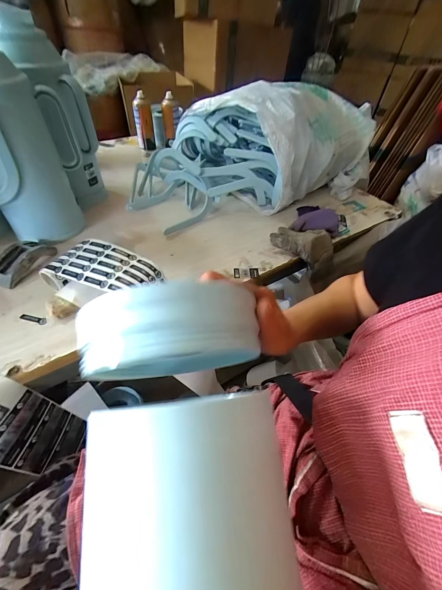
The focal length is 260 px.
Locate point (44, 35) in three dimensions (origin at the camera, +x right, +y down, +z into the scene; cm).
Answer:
(-36.2, -53.1, 53.7)

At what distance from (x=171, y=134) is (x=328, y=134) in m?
0.64

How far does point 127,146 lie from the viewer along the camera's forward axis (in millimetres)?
1029

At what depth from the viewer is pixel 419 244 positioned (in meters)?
0.68

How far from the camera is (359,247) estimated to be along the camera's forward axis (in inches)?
27.75

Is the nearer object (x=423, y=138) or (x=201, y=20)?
(x=423, y=138)

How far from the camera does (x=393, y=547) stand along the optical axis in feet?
0.73

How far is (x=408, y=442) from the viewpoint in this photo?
0.19 m

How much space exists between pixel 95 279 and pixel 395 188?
161.4 centimetres

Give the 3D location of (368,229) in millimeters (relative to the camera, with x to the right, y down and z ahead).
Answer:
(400, -176, 709)

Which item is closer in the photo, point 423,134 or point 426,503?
point 426,503

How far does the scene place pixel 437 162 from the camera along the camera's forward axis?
1.26 meters

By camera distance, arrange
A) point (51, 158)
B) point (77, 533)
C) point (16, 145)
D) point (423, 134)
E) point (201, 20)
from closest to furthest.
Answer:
1. point (77, 533)
2. point (16, 145)
3. point (51, 158)
4. point (423, 134)
5. point (201, 20)

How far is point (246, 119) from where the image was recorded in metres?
0.71

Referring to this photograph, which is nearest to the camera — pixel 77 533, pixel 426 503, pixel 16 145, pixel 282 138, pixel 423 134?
pixel 426 503

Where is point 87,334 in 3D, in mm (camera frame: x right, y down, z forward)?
(-97, 29, 192)

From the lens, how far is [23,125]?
0.48 meters

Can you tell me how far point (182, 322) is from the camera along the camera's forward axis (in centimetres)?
17.9

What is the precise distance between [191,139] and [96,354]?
0.78 metres

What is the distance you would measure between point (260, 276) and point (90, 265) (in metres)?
0.34

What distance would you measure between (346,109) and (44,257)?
883 millimetres

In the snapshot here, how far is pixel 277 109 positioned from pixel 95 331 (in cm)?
68.9

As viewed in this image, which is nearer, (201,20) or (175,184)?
(175,184)
